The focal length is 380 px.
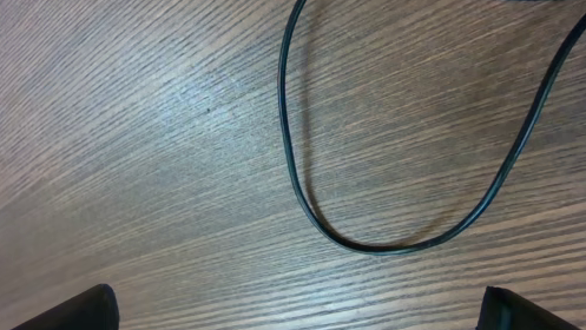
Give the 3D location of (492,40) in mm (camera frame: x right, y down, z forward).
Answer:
(75, -47, 141)

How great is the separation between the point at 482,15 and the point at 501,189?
70 mm

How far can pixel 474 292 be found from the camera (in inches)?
7.01

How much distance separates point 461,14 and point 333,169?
0.282ft

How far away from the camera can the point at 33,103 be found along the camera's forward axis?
26.0 cm

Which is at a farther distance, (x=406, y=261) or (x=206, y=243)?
(x=206, y=243)

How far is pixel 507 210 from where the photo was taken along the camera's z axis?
0.524ft

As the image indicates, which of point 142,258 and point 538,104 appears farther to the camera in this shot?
point 142,258

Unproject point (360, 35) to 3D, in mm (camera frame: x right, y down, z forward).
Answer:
(28, -54, 160)

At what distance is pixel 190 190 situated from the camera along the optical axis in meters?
0.229

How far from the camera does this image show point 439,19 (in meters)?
0.146

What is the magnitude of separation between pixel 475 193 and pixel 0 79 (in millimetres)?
306

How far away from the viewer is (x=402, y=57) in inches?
6.15

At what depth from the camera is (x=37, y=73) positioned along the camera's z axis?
24.9cm

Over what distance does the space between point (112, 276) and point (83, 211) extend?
2.12 inches

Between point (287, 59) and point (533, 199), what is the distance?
119 millimetres

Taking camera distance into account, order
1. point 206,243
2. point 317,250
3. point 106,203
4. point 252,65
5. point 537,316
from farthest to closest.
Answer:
point 106,203 > point 206,243 > point 317,250 > point 252,65 > point 537,316

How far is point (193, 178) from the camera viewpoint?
225mm

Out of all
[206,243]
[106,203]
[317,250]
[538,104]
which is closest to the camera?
[538,104]

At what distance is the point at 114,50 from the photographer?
0.216 metres

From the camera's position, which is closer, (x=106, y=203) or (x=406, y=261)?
(x=406, y=261)

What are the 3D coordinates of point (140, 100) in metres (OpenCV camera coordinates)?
(-0.087, -0.037, 0.221)

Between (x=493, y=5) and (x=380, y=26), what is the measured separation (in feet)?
0.138
